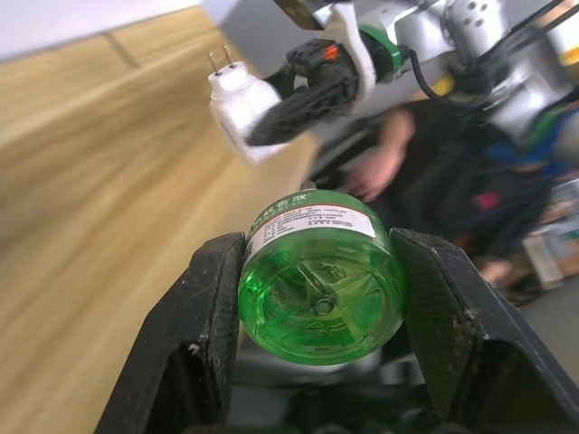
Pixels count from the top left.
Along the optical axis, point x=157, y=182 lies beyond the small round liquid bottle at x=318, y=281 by 27.5cm.
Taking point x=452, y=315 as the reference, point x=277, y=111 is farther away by 17.7cm.
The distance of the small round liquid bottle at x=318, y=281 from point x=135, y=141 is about 33.5cm.
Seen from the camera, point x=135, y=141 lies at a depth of 36.3cm.
